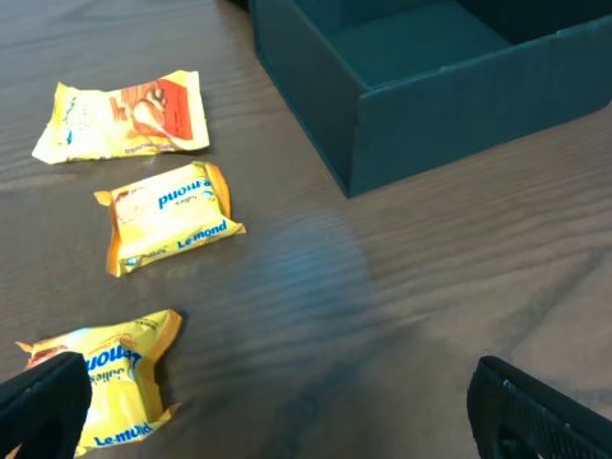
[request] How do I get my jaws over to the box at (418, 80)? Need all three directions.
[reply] right 7 cm, up 5 cm, forward 14 cm
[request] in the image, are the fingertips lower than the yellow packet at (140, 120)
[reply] yes
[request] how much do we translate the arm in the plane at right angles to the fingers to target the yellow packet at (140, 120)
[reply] left 9 cm, up 2 cm
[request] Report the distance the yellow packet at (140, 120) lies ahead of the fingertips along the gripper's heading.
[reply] 21 cm
